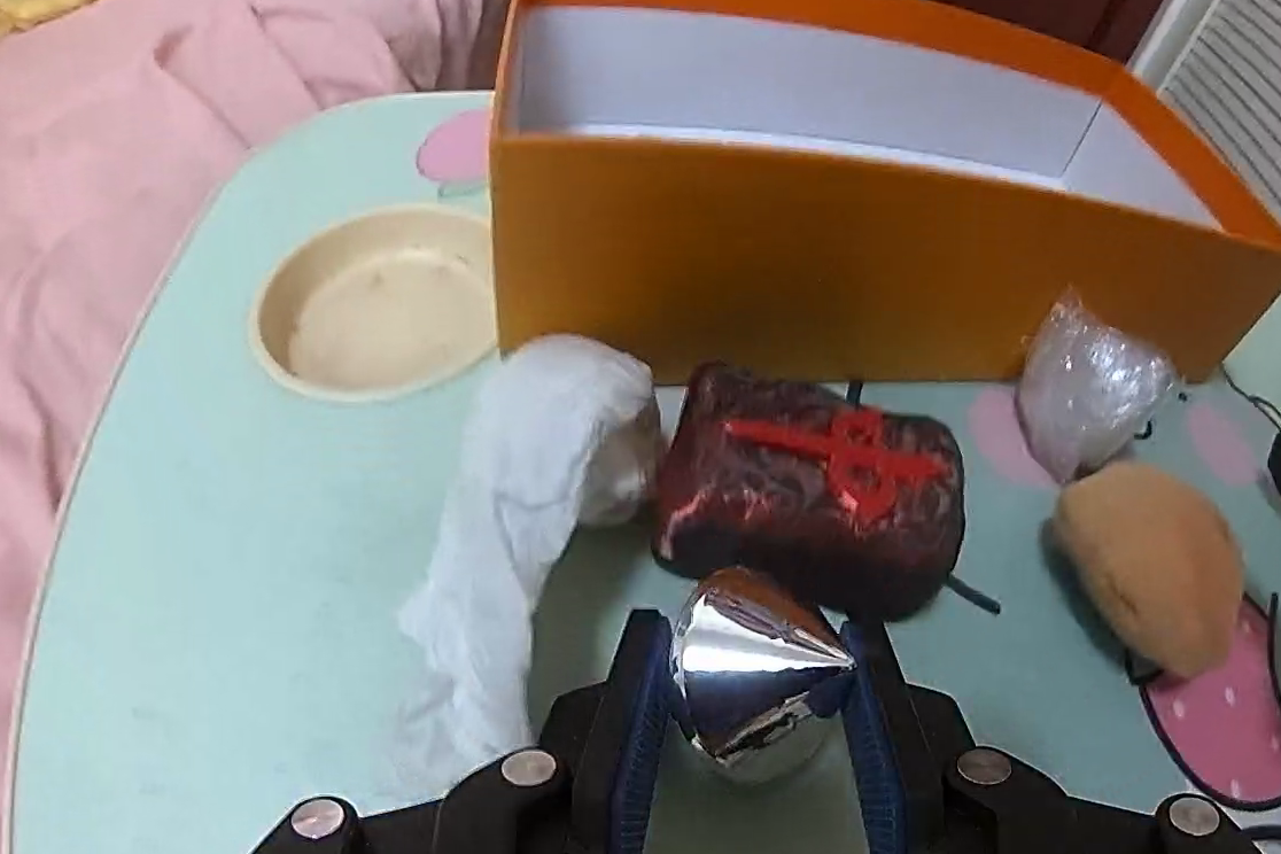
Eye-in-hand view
Operator: How far from the tan plush @ (1156, 560) is the shiny silver cone @ (743, 704)?
Robot: About 9.9 centimetres.
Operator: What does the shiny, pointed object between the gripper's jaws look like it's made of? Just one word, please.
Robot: Metal
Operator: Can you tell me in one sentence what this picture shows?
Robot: A black gripper with blue pads holds a shiny silver cone-shaped object over a pale green table, with an orange box, a shallow cream dish, a dark red item with a bright red design and a few other small things nearby.
Operator: Depth estimate for the tan plush @ (1156, 560), please.
Robot: About 13.6 centimetres from the camera.
Operator: How wide do my fingers need to spread to hold the shiny silver cone @ (743, 704)?
Robot: About 3.0 centimetres across.
